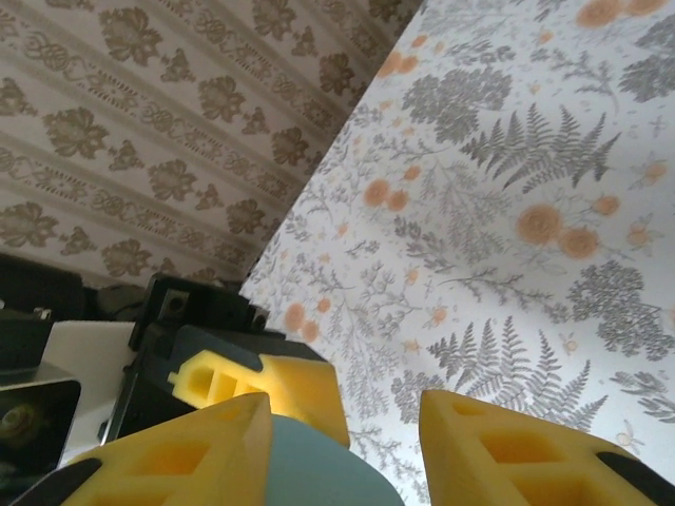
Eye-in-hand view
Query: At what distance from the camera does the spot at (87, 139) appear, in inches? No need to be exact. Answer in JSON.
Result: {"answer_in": 21}
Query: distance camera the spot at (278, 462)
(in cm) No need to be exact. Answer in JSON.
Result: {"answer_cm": 10}
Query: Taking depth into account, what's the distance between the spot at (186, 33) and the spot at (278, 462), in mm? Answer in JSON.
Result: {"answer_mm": 591}
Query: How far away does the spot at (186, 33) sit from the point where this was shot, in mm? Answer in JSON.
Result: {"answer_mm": 540}
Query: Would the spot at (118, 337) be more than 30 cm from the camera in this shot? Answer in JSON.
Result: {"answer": false}
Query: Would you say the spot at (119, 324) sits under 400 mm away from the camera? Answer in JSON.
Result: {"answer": true}
